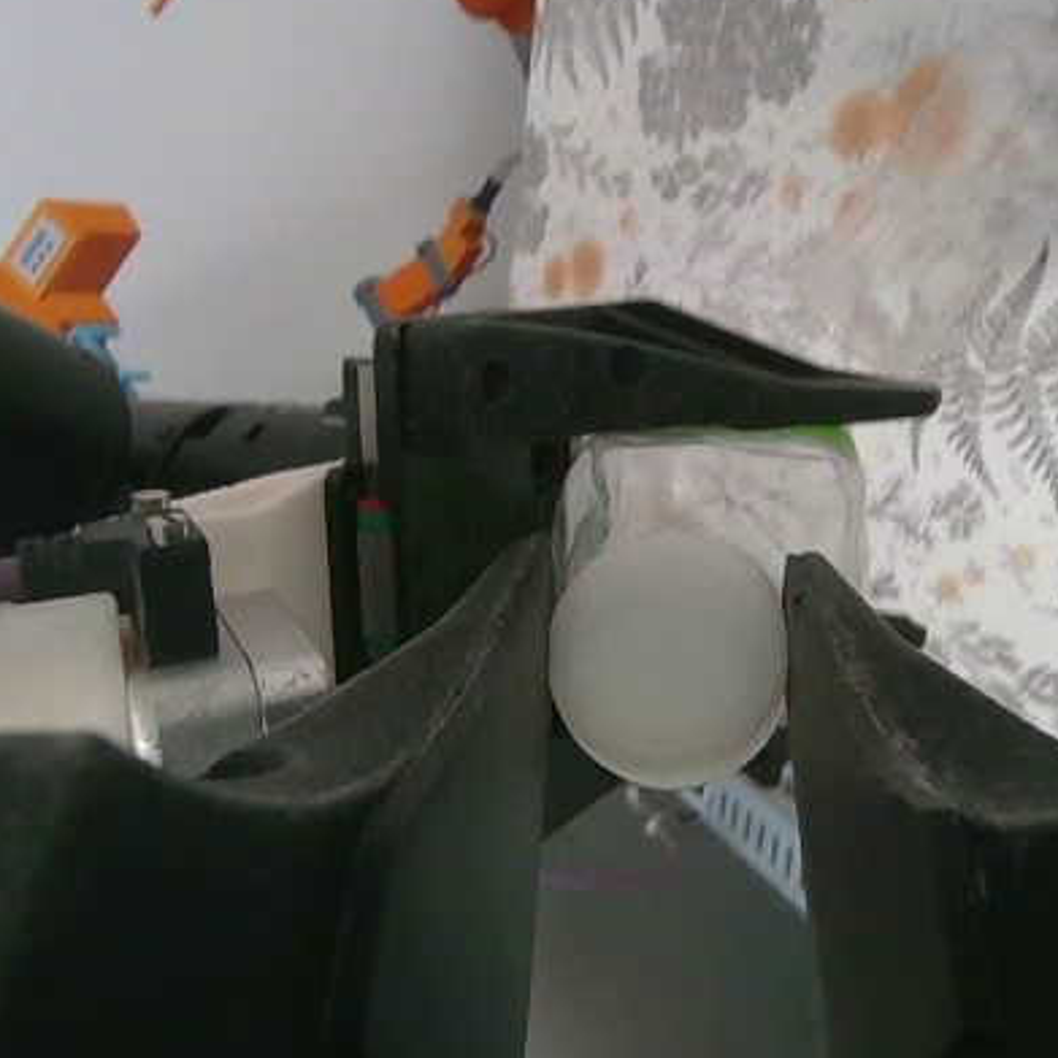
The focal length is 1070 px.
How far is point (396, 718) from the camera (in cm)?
8.5
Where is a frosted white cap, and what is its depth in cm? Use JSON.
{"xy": [667, 631], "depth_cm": 13.8}
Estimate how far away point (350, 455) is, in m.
0.187
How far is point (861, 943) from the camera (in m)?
0.087
